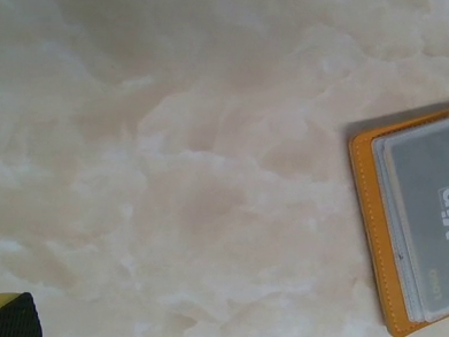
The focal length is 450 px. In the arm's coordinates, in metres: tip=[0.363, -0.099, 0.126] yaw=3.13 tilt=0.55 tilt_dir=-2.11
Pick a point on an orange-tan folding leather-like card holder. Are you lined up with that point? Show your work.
Orange-tan folding leather-like card holder: pixel (370, 221)
Where the gripper would land: (184, 233)
Error right in the image ≈ 0.088 m
Error up in the image ≈ 0.004 m
Image right, in the arm's axes = (cos(yaw), sin(yaw)) = (cos(3.13), sin(3.13)) = (-1.000, 0.012)
Image up, in the arm's axes = (-sin(yaw), cos(yaw)) = (-0.012, -1.000)
Move = error right × image right + error up × image up = 0.088 × (-1.000, 0.012) + 0.004 × (-0.012, -1.000) = (-0.088, -0.003) m
New position = tip + move = (0.363, -0.099) + (-0.088, -0.003) = (0.275, -0.102) m
Distance to move = √((-0.088)² + (-0.003)²) = 0.088 m
Lined up (within 0.02 m)? 0.088 ≥ 0.02, so no
